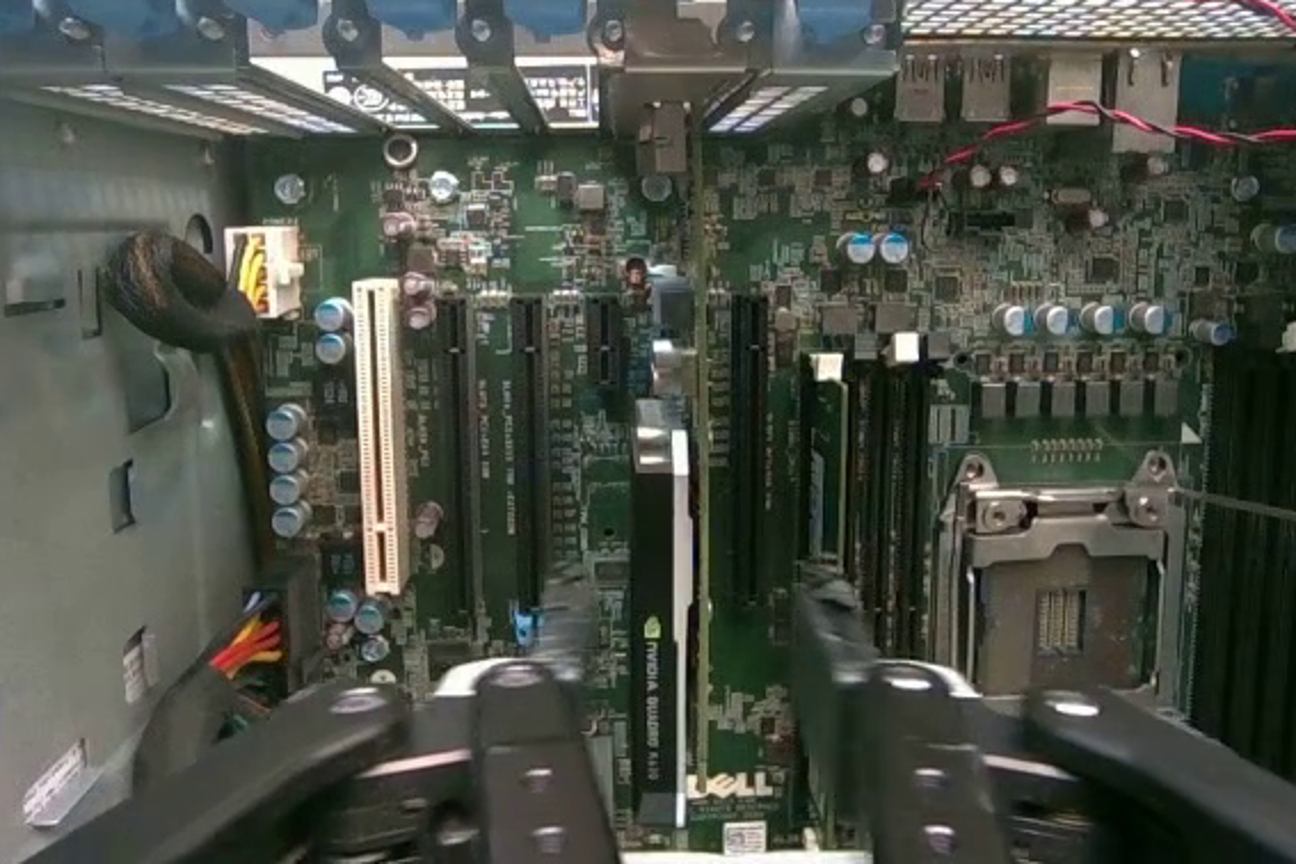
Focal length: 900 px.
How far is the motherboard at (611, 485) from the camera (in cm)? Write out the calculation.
True span ≈ 27.3 cm
Endpoints: (275, 520), (1212, 423)
Span in the image = √((1212 − 275)² + (520 − 423)²) = 942 px
Depth = focal length × true span / span in the image = 900 × 27.3 / 942 = 26.1 cm
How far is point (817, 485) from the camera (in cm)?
24.6
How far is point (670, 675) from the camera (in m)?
0.187
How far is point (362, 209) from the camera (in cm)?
24.7
